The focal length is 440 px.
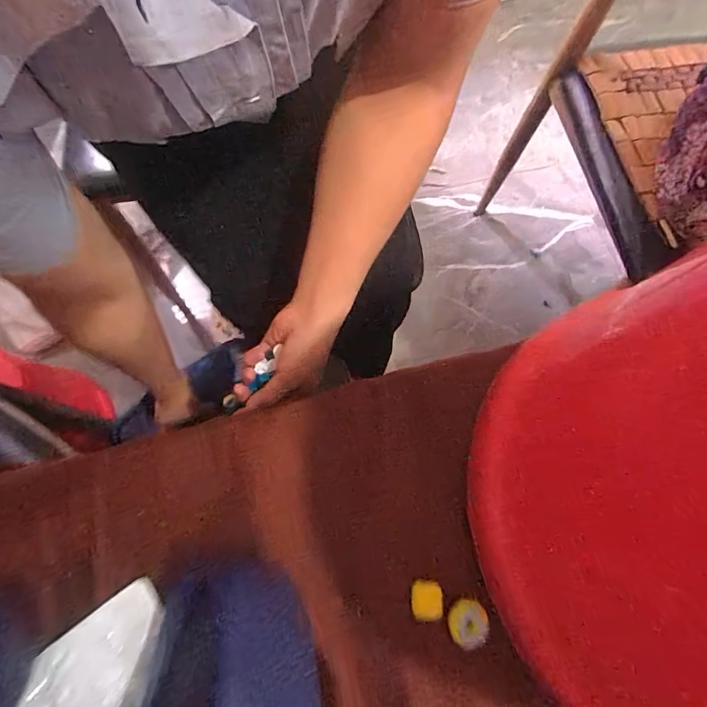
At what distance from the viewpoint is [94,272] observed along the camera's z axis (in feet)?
1.309

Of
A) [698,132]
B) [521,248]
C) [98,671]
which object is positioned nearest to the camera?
[98,671]

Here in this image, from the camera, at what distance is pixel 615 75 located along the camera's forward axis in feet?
2.165

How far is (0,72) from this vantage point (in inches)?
6.36

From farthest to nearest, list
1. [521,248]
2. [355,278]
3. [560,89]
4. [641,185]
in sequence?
[521,248]
[560,89]
[641,185]
[355,278]

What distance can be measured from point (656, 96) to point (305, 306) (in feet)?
2.153

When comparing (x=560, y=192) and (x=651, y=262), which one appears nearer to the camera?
(x=651, y=262)

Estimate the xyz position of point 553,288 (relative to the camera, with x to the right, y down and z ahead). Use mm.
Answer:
(488, -158, 1068)

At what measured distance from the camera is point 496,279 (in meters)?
1.065

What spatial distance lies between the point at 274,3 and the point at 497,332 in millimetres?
855

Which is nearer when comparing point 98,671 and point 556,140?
point 98,671

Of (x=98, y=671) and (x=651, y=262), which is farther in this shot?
(x=651, y=262)

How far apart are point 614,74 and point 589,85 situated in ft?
0.135

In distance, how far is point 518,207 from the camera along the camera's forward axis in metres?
1.149

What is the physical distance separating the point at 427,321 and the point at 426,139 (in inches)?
26.36

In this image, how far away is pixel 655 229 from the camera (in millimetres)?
574

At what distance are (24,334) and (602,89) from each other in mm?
1194

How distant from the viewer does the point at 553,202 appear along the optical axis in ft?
3.748

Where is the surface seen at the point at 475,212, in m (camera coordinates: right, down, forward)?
(0.311, -0.361, 1.115)

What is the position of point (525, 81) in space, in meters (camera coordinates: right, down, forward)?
(0.508, -0.803, 1.290)

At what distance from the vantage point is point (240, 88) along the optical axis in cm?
27.4

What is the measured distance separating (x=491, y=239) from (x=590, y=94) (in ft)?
1.482

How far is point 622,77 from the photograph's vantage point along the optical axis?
659 millimetres
